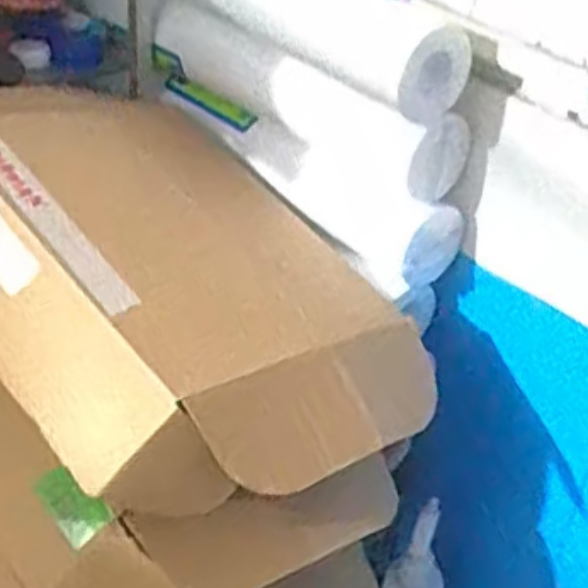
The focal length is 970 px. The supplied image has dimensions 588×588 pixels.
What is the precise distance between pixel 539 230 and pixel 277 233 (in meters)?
0.179

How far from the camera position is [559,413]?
691 millimetres

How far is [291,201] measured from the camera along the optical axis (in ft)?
2.514

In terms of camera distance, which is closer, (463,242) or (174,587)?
(174,587)

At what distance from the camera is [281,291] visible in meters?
0.656

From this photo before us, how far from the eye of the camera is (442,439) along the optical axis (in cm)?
78.5

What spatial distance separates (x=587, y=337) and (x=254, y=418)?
0.813ft

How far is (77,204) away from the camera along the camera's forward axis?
67.9 cm

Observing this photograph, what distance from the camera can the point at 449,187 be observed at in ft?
2.226

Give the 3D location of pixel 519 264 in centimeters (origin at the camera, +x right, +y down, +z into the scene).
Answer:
(15.7, -2.1, 67.5)

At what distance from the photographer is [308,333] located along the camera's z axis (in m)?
0.631

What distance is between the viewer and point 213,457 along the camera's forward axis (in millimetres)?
536

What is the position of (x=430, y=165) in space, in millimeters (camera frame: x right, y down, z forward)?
(92, -86, 657)

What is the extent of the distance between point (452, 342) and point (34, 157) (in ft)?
1.105

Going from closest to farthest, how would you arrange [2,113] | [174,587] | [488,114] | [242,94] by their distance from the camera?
[174,587], [488,114], [2,113], [242,94]

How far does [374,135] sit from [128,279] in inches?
7.43

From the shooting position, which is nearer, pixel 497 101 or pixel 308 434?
pixel 308 434

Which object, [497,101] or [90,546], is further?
[497,101]

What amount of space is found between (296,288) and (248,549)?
17.8cm

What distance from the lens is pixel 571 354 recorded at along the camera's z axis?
0.672m

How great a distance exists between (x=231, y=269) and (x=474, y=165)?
0.593ft

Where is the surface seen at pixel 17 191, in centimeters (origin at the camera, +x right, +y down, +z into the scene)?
(-17.8, -6.6, 63.9)

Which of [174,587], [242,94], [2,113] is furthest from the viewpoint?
[242,94]
